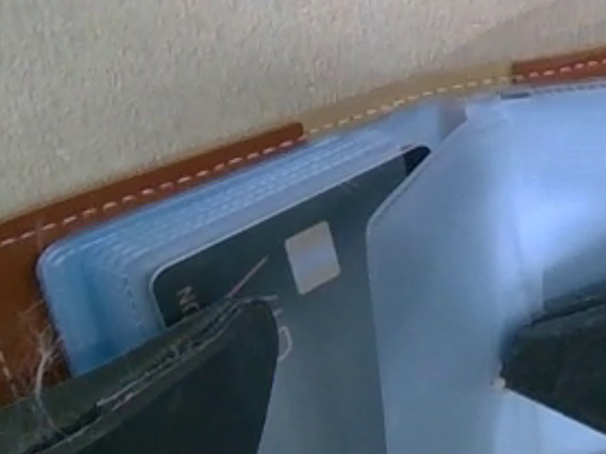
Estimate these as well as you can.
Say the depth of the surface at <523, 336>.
19.0 cm

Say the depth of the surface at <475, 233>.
18.2 cm

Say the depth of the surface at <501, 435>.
20.3 cm

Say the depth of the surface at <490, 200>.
18.2 cm

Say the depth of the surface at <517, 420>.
20.3 cm

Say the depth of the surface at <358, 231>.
17.6 cm

